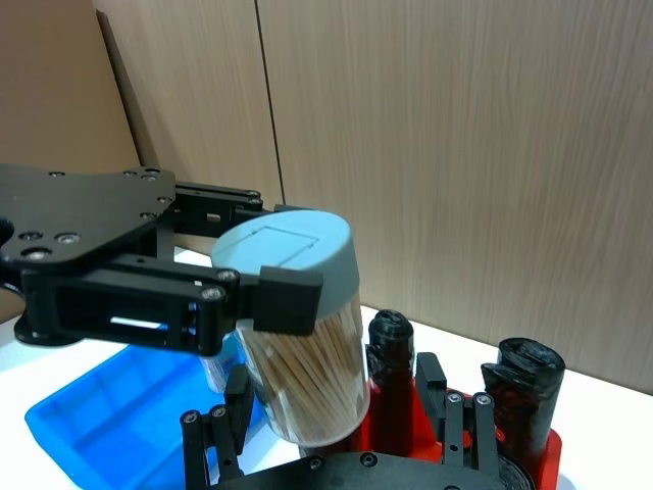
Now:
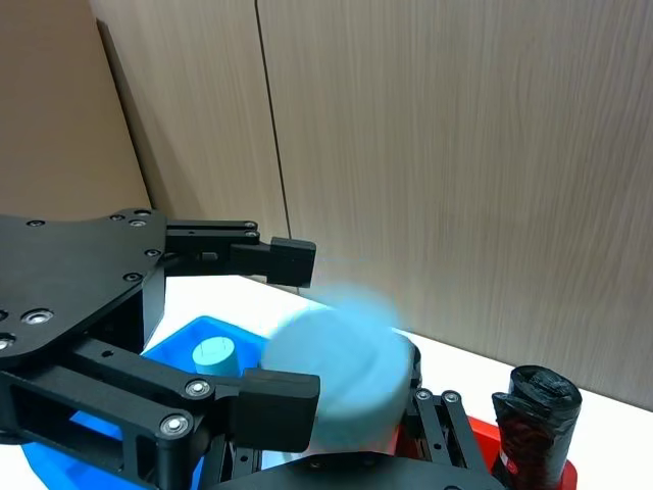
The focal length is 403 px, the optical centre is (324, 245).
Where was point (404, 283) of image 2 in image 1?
[399, 269]
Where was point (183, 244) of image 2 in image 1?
[189, 203]
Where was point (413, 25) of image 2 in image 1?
[408, 14]
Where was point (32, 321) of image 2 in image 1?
[63, 241]
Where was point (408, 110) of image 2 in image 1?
[403, 98]
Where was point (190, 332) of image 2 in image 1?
hidden
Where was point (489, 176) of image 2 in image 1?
[481, 162]
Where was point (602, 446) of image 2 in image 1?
[588, 422]
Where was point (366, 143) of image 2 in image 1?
[362, 131]
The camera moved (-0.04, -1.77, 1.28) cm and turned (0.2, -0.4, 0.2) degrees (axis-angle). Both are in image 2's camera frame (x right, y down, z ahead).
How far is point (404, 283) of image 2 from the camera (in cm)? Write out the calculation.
Same point in image 1: (399, 269)
Lens distortion: small
Without the rotation = (399, 269) rotated by (-0.2, 0.4, -0.2) degrees = (402, 270)
Disparity in y = 270 − 283 = -13 px
Pixels from centre = 270 − 245 = 25 px
Depth = (focal length × move down − pixels from centre × move ahead) / disparity = (403 × (-1.77) − 25 × 1.28) / (-13) = (-713.31 − 32) / (-13) = -745.31 / (-13) = 57.3 cm
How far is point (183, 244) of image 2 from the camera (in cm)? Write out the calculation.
Same point in image 1: (189, 203)
Lens distortion: small
Without the rotation = (189, 203) rotated by (-0.2, 0.4, -0.2) degrees = (192, 205)
Disparity in y = 205 − 244 = -39 px
Pixels from centre = 205 − 245 = -40 px
Depth = (focal length × move down − pixels from centre × move ahead) / disparity = (403 × (-1.77) − (-40) × 1.28) / (-39) = (-713.31 − (-51.2)) / (-39) = -662.11 / (-39) = 17.0 cm
